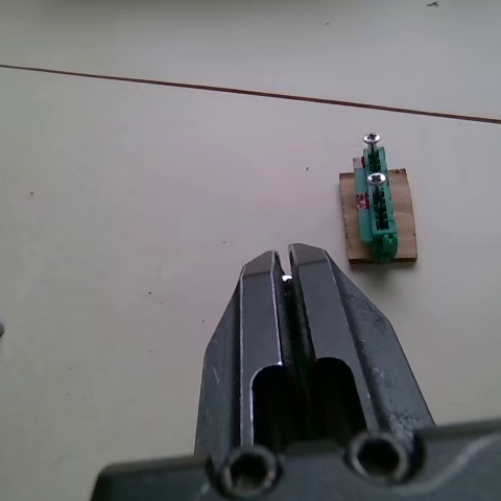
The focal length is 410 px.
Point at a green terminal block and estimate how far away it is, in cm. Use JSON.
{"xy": [377, 221], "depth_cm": 14.7}
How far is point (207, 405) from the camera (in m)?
0.06
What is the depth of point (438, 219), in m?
0.16
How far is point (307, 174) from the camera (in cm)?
18.4
